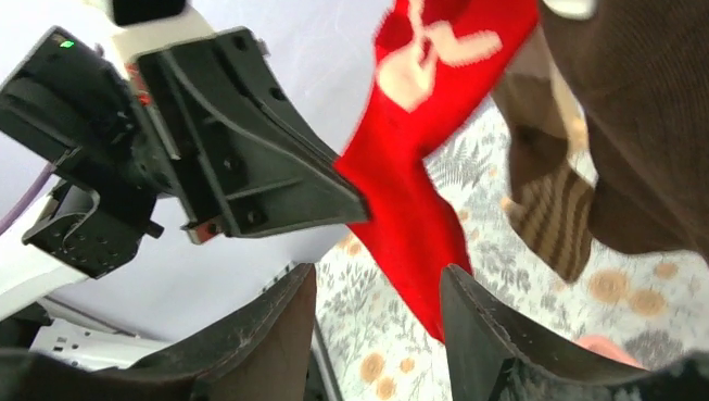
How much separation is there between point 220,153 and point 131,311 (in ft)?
2.301

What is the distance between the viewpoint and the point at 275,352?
3.59 inches

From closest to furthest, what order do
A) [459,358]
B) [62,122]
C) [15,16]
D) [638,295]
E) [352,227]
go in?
1. [459,358]
2. [352,227]
3. [62,122]
4. [638,295]
5. [15,16]

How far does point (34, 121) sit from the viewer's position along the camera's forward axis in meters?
0.280

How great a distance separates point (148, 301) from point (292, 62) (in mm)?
480

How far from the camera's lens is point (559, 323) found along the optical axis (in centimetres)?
47.7

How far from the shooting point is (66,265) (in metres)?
0.347

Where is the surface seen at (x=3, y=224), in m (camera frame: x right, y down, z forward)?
(-0.273, 0.019, 0.378)

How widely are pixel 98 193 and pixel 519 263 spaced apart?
0.443 metres

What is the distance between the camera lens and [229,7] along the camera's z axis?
0.641 meters

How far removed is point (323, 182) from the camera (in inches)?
8.42

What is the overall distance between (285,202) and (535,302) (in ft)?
1.238

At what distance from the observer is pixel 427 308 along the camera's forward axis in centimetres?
20.1

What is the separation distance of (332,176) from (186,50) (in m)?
0.094

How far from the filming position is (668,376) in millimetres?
35

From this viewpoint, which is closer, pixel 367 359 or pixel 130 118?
pixel 130 118

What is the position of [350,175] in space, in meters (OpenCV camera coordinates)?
(-0.002, -0.011, 0.207)

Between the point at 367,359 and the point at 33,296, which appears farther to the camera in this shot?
the point at 367,359

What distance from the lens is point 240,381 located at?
7.0 centimetres

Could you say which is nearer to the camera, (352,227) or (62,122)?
(352,227)

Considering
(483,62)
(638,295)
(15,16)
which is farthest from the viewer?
(15,16)

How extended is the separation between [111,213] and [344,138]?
19.32 inches

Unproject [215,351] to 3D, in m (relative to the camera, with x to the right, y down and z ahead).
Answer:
(-0.023, 0.025, 0.079)
